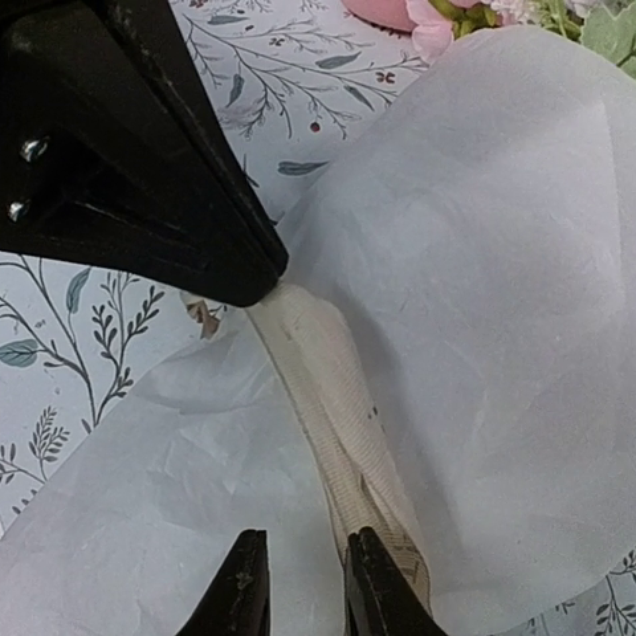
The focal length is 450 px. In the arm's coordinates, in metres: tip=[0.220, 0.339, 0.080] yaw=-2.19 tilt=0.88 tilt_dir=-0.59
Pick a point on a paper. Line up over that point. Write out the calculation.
Paper: pixel (512, 241)
Spot straight below the gripper: (310, 539)
Offset right in the picture ≈ 0.062 m
Offset up in the picture ≈ 0.076 m
Picture right, in the arm's axes = (cos(yaw), sin(yaw)) = (cos(-2.19), sin(-2.19)) = (-0.580, -0.814)
Picture up, in the arm's axes = (-sin(yaw), cos(yaw)) = (0.814, -0.580)
Move = offset right × picture right + offset up × picture up = 0.062 × (-0.580, -0.814) + 0.076 × (0.814, -0.580) = (0.026, -0.095) m
New position = tip + move = (0.220, 0.339) + (0.026, -0.095) = (0.246, 0.244) m
Distance to move = √(0.026² + (-0.095)²) = 0.098 m
Lined up already (within 0.02 m)? 0.098 ≥ 0.02, so no
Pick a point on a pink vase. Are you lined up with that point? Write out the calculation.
Pink vase: pixel (375, 16)
Spot straight below the gripper: (310, 539)
Offset right in the picture ≈ 0.057 m
Offset up in the picture ≈ 0.320 m
Picture right, in the arm's axes = (cos(yaw), sin(yaw)) = (cos(-2.19), sin(-2.19)) = (-0.580, -0.814)
Picture up, in the arm's axes = (-sin(yaw), cos(yaw)) = (0.814, -0.580)
Move = offset right × picture right + offset up × picture up = 0.057 × (-0.580, -0.814) + 0.320 × (0.814, -0.580) = (0.227, -0.232) m
New position = tip + move = (0.220, 0.339) + (0.227, -0.232) = (0.447, 0.107) m
Distance to move = √(0.227² + (-0.232)²) = 0.325 m
Lined up (within 0.02 m)? 0.325 ≥ 0.02, so no
